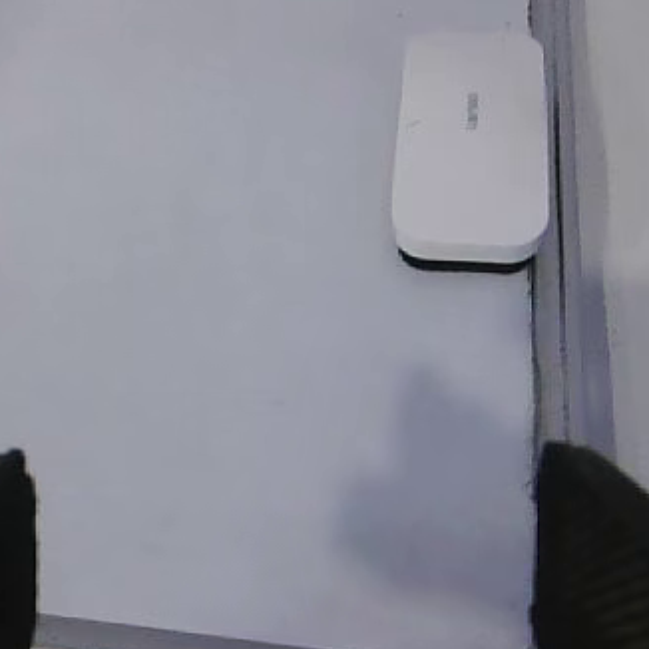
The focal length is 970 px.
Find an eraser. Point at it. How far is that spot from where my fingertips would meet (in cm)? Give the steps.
Where the fingertips would meet: at (279, 508), depth ≈ 12.1 cm
Eraser: at (470, 170), depth ≈ 40.5 cm
Ahead = object depth − fingertip depth = 40.5 − 12.1 = 28.4 cm
Right of the fingertips ≈ 7.7 cm
Down from the fingertips ≈ -8.1 cm
Distance = √(ahead² + right² + down²) = √(28.4² + 7.7² + (-8.1)²) = 30.5 cm
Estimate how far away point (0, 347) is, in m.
0.397
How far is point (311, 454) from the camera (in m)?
0.356
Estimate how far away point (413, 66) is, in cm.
45.0
